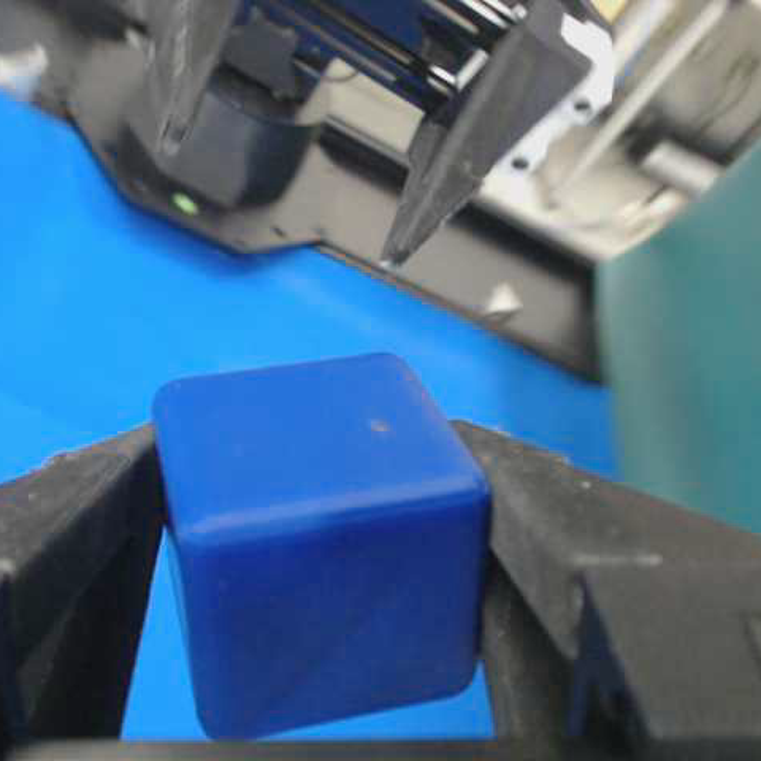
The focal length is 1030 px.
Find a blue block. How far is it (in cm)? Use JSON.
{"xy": [328, 500], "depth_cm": 11.3}
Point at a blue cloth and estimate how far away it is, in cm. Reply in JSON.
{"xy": [5, 313], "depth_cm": 57.0}
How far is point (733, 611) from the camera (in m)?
0.08
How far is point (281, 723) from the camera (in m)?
0.13
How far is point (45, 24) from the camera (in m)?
0.70
